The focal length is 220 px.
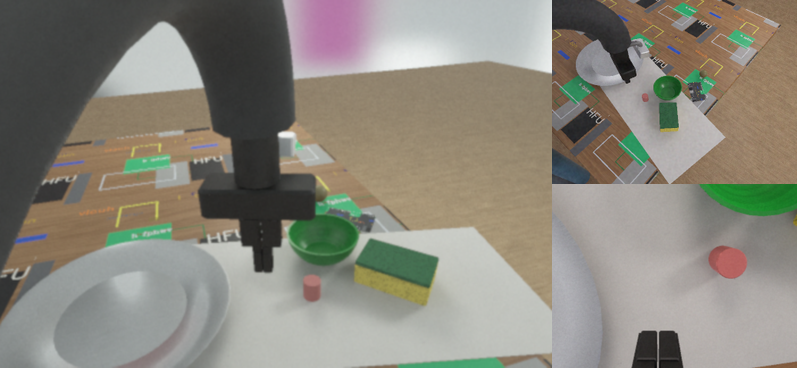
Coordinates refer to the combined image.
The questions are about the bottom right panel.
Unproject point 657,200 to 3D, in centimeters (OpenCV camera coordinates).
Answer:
(-1.4, -6.1, 17.4)

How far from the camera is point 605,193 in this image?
169mm

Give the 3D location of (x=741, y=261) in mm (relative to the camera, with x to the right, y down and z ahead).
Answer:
(48, -11, 162)

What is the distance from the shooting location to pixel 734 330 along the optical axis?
20.2cm

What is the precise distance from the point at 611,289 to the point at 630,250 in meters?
0.038

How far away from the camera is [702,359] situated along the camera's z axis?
207 millimetres

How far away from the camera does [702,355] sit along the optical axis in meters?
0.206

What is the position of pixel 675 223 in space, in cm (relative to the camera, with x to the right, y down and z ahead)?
(0.0, -4.3, 17.8)

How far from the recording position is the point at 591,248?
0.178 metres

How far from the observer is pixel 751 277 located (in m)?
0.193

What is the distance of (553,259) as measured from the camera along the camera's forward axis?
6.48 inches

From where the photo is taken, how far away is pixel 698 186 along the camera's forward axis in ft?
0.570

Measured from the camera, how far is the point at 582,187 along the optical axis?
16.7 centimetres
